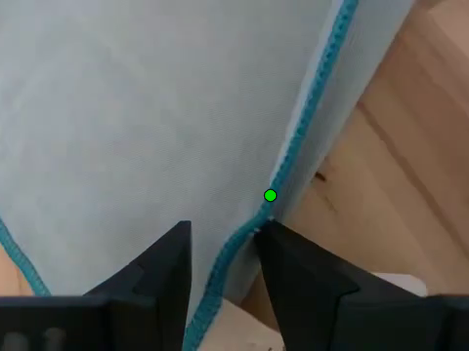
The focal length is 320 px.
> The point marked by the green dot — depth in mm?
110 millimetres
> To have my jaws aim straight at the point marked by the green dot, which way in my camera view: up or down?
Up
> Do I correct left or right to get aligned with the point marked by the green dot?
Right
